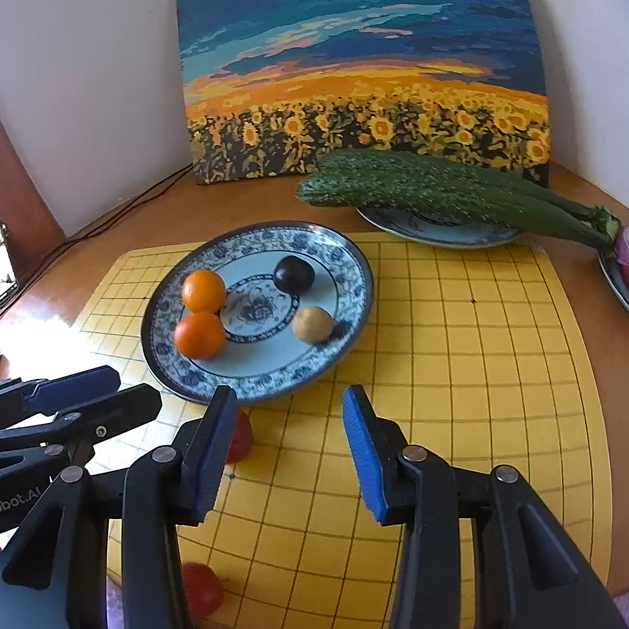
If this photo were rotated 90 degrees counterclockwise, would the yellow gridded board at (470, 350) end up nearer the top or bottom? top
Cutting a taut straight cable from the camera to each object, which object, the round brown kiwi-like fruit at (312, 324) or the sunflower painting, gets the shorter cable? the round brown kiwi-like fruit
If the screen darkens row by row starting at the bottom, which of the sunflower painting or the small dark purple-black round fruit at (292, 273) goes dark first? the small dark purple-black round fruit
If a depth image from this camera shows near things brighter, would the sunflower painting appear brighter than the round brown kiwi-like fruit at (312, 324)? no
